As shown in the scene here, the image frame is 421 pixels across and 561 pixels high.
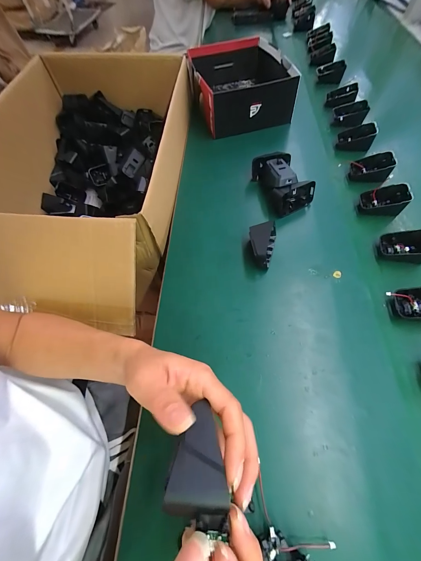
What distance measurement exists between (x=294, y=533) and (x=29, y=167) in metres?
1.036

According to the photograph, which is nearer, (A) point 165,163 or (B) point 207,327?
(B) point 207,327

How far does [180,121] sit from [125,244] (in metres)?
0.369

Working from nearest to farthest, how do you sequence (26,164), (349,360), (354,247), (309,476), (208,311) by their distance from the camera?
(309,476), (349,360), (208,311), (354,247), (26,164)

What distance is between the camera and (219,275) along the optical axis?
1.277 feet

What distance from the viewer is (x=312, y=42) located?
30.43 inches

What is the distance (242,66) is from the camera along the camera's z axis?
2.084 ft

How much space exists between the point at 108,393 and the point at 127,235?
24.9 centimetres

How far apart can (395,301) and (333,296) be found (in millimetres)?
84

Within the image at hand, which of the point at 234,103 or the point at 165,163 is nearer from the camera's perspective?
the point at 165,163

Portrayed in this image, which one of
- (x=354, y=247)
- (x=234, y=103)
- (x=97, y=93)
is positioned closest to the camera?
(x=354, y=247)

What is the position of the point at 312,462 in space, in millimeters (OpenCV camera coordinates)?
(105, 187, 249)

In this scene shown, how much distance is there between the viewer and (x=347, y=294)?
34.1 cm

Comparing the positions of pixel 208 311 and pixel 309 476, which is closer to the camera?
pixel 309 476

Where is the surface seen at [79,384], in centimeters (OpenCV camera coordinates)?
(-20.0, 15.8, 36.9)

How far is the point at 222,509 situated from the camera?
0.471 feet

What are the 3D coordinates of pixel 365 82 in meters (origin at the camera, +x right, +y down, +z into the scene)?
(0.736, -0.939, 1.152)

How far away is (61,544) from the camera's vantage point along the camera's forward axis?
0.876 ft

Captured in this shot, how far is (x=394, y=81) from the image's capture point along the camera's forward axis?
1124 mm

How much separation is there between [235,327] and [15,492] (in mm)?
297

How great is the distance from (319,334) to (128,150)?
601mm

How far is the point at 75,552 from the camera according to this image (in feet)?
0.854

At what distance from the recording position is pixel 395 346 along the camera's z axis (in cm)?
30.7
